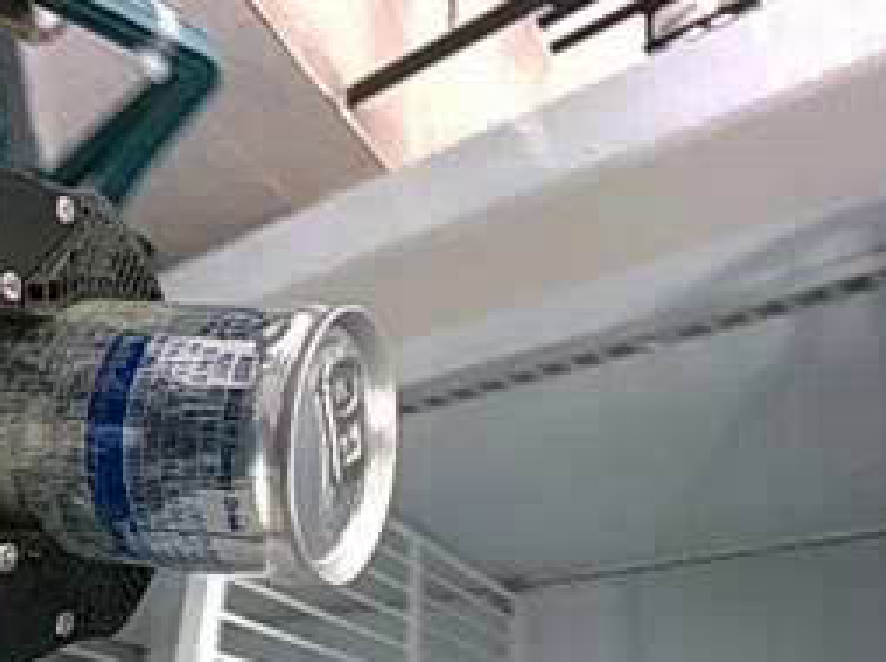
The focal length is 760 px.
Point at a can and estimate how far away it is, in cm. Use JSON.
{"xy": [162, 429], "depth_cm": 12.4}
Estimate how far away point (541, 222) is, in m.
0.252
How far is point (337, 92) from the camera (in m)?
1.124
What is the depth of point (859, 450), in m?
0.380
